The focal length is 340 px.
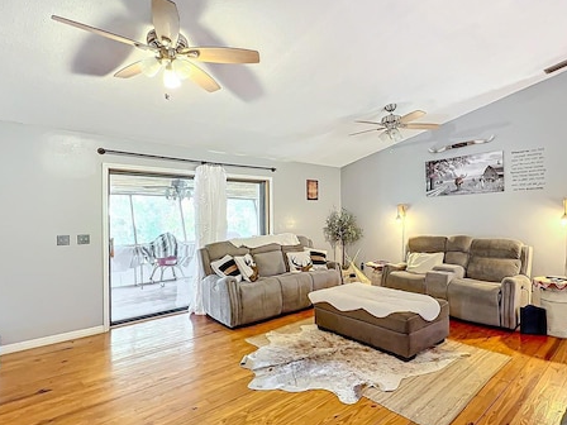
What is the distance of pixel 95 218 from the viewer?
174 inches

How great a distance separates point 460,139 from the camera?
5109 millimetres

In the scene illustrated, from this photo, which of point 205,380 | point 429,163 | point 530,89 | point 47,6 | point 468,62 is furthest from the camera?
point 429,163

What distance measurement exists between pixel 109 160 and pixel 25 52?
1.74 meters

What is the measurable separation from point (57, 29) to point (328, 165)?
4.94 metres

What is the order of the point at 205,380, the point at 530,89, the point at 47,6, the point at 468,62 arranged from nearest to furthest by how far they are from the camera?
the point at 47,6, the point at 205,380, the point at 468,62, the point at 530,89

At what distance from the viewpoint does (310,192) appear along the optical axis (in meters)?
6.67

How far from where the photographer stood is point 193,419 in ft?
8.02

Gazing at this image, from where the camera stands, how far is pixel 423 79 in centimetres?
387

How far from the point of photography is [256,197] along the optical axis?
6260mm

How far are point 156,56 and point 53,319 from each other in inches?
128

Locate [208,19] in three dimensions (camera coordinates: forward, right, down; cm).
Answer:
(264, -54, -144)

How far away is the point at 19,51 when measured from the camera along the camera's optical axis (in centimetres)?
289

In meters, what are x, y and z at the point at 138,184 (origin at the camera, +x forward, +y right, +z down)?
(6.38, -2.51, -0.50)

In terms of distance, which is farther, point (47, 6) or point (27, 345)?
point (27, 345)

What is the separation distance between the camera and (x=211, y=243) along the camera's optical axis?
16.8 ft

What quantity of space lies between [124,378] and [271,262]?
2.52 metres

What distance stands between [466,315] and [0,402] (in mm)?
4587

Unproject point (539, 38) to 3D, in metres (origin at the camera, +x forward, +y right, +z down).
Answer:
(3.25, 2.60, -1.76)

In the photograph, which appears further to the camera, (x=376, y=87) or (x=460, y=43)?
(x=376, y=87)

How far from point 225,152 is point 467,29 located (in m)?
3.65

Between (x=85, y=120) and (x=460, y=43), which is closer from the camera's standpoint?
(x=460, y=43)

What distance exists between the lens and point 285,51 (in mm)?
3155
